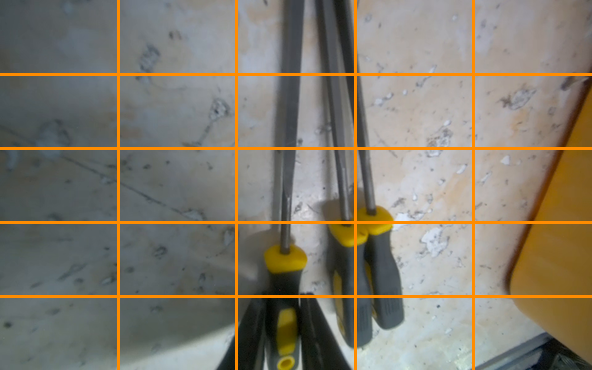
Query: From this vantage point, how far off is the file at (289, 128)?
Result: About 0.074 metres from the camera.
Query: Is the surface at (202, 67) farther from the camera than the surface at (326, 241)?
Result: No.
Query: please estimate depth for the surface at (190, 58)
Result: About 0.062 metres from the camera.
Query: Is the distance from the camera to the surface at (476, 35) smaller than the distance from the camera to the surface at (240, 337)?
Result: No.
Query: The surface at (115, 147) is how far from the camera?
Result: 0.063 metres, roughly.
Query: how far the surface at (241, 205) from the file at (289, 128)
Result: roughly 0.033 metres
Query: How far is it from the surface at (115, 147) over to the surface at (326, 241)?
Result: approx 0.085 metres
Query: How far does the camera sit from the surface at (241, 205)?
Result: It's roughly 0.079 metres from the lens.
